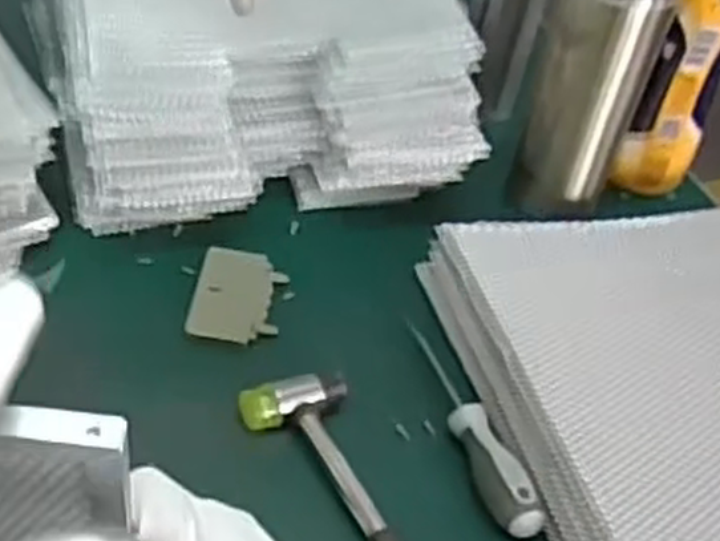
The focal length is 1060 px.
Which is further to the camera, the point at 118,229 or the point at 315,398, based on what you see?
the point at 118,229

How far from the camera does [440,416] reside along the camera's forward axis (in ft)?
2.064

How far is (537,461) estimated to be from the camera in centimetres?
58.5

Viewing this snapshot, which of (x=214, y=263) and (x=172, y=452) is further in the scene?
(x=214, y=263)

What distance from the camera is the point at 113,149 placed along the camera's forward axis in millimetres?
669

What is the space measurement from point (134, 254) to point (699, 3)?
406 millimetres

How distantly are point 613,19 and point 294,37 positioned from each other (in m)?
0.203

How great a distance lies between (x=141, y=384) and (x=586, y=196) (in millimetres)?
373

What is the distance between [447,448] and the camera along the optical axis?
0.617m

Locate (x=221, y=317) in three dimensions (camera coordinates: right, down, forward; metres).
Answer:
(-0.087, 0.029, 0.662)

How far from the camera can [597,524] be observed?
21.59 inches

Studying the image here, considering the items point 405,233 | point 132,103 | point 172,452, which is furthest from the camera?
point 405,233

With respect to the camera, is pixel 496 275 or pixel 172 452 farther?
pixel 496 275

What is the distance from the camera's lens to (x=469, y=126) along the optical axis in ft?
2.403

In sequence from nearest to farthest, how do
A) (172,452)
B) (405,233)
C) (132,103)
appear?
1. (172,452)
2. (132,103)
3. (405,233)

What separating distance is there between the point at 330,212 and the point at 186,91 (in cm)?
15.4

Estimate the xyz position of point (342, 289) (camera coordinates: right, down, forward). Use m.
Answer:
(-0.013, 0.013, 0.717)

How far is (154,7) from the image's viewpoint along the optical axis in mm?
725

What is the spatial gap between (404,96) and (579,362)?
8.14 inches

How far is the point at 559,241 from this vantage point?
743mm

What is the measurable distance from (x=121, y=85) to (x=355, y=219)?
0.207 m

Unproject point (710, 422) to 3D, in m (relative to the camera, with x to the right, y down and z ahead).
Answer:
(0.218, 0.096, 0.695)

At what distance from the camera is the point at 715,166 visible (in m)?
2.244
